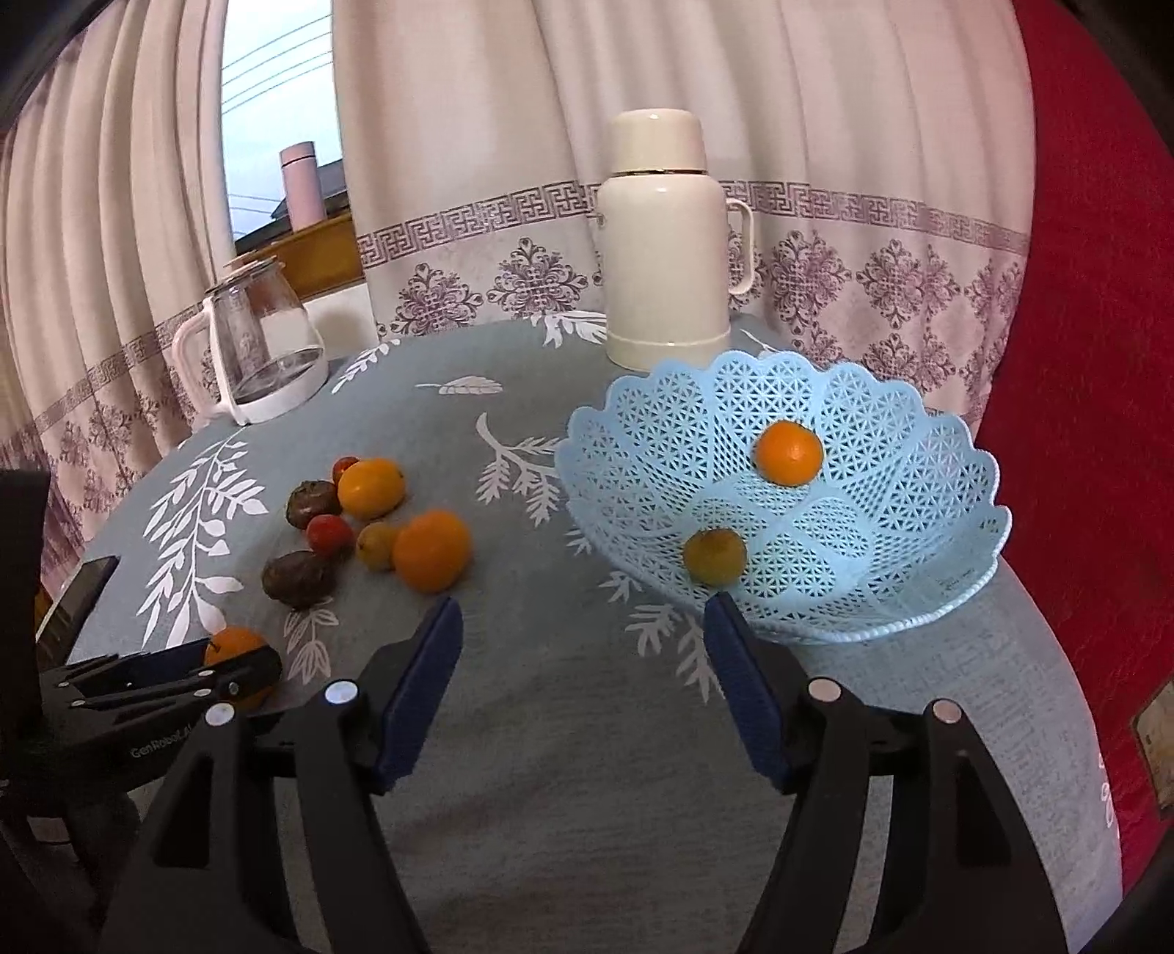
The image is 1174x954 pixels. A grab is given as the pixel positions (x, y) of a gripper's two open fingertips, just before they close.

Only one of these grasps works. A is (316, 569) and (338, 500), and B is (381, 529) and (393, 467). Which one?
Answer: B

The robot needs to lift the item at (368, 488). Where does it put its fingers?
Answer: [[334, 509], [419, 484]]

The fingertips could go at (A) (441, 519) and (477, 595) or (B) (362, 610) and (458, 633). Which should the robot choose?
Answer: A

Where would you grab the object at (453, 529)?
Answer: [[382, 588], [492, 536]]

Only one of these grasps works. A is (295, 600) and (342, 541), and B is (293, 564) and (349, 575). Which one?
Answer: B

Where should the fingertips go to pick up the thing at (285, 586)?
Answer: [[279, 625], [353, 520]]

